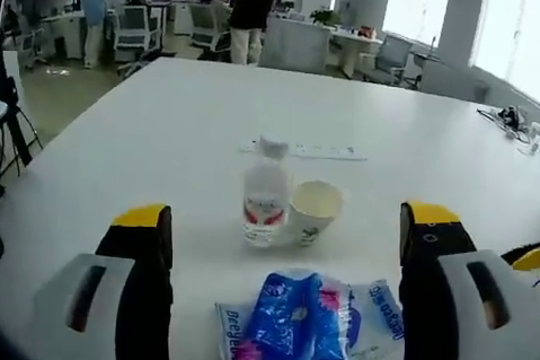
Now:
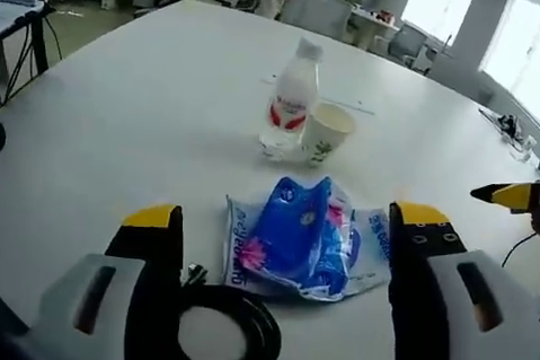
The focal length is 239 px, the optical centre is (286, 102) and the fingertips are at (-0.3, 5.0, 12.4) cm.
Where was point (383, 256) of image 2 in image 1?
[387, 327]
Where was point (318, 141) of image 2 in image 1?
[304, 227]
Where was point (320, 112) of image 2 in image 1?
[300, 197]
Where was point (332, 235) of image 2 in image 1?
[329, 320]
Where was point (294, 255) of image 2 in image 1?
[290, 350]
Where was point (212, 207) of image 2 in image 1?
[203, 308]
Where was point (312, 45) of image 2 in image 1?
[273, 144]
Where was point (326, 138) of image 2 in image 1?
[311, 223]
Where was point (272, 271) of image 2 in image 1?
out of view
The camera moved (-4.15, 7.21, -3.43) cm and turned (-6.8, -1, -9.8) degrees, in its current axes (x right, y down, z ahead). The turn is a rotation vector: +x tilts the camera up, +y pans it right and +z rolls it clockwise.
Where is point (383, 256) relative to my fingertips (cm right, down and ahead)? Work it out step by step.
Same point in image 1: (387, 327)
Lens distortion: too large to triangulate
Depth by eye ≈ 22.6 cm
Right of the camera ≈ 11.8 cm
Down from the camera ≈ 18.6 cm
From the fingertips = (right, down, depth) - fingertips = (11.8, 18.6, 22.6) - (-0.3, 5.0, 12.4) = (12.1, 13.6, 10.2) cm
Would closing now pinch that exact spot? no
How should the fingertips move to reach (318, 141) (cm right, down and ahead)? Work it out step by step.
Same point in image 1: (304, 227)
Lens distortion: too large to triangulate
Depth by eye ≈ 32.4 cm
Right of the camera = (x - centre x) · depth / focal length = (318 - 286) · 32.4 / 239 = 4.3 cm
Down from the camera = (y - centre y) · depth / focal length = (141 - 102) · 32.4 / 239 = 5.3 cm
From the fingertips = (right, down, depth) - fingertips = (4.3, 5.3, 32.4) - (-0.3, 5.0, 12.4) = (4.6, 0.3, 20.0) cm
Would closing now pinch that exact spot? no
